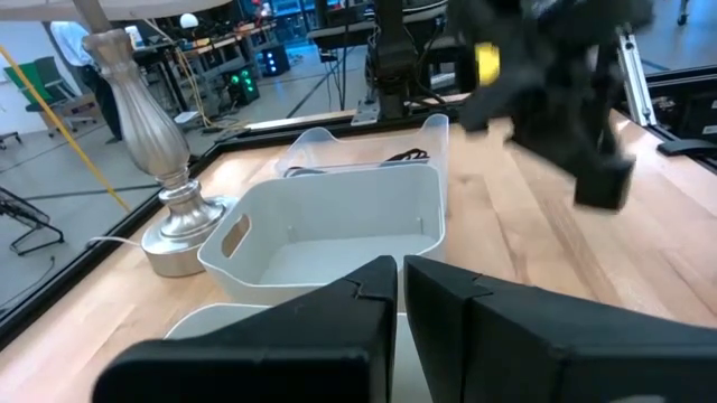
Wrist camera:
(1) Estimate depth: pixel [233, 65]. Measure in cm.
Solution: 467.5 cm
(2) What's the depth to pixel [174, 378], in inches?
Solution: 1.4 in
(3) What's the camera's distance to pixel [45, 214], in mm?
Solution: 2815 mm
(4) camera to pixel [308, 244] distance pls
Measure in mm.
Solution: 417 mm
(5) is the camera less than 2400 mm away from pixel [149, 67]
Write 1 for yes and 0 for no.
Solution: 0
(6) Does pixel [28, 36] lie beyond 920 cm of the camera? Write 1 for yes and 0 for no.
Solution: 0
